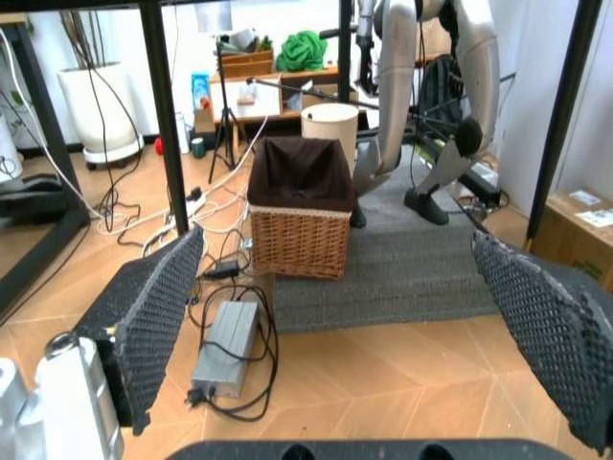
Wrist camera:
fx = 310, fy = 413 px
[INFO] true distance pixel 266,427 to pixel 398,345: 43.8cm.
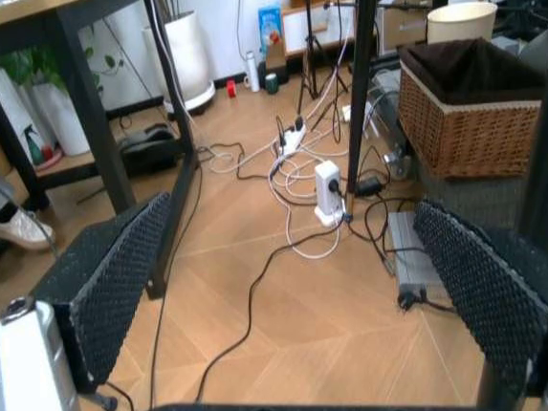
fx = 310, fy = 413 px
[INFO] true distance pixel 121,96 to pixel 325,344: 238.0cm.
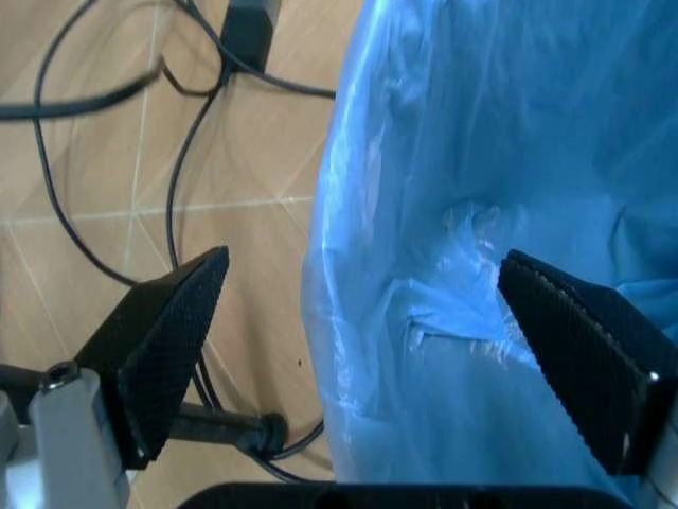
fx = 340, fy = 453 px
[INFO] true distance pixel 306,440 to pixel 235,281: 15.0cm.
